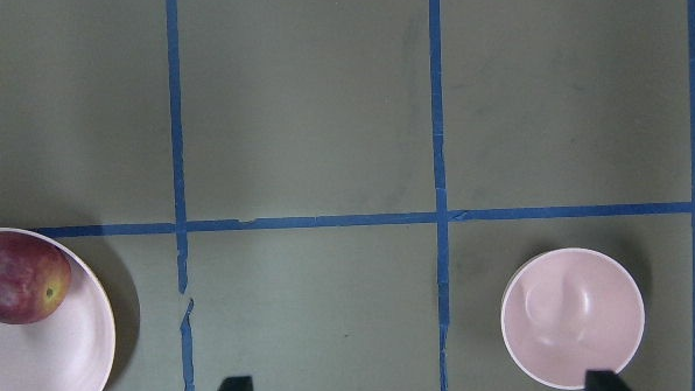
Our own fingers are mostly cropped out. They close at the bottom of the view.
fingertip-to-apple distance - 410 millimetres
